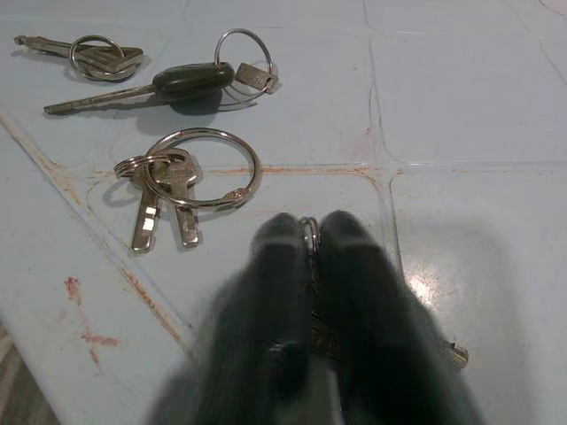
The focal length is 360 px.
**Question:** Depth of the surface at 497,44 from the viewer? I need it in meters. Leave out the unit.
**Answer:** 0.220

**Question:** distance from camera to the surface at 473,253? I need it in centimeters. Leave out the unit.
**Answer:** 12.2

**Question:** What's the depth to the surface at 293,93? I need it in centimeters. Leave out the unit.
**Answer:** 16.9

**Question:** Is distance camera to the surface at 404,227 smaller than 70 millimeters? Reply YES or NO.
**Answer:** NO

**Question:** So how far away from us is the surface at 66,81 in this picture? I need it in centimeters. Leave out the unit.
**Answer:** 16.1

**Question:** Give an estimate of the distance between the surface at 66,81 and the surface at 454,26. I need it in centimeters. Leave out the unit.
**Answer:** 22.7

